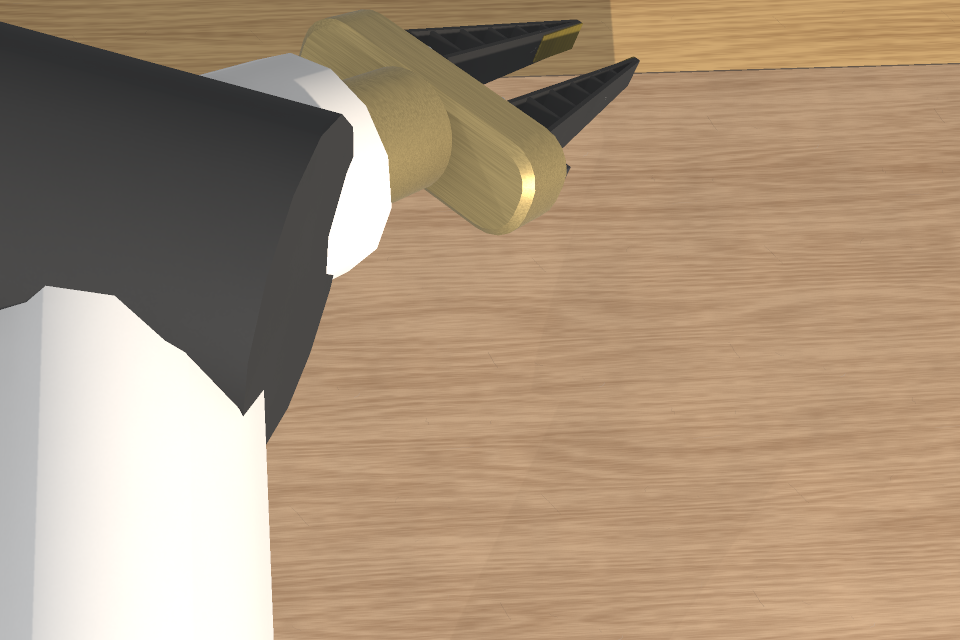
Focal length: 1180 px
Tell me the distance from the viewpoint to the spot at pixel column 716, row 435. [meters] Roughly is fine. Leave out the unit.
0.80
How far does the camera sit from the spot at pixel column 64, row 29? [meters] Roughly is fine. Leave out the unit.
1.86
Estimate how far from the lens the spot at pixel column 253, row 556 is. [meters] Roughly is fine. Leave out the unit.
0.27
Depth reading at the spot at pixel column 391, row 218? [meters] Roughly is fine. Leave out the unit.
0.82
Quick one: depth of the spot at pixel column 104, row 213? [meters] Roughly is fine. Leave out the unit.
0.26
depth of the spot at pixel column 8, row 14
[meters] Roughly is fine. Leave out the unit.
1.86
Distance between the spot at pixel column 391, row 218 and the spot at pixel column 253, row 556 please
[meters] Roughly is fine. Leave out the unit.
0.57
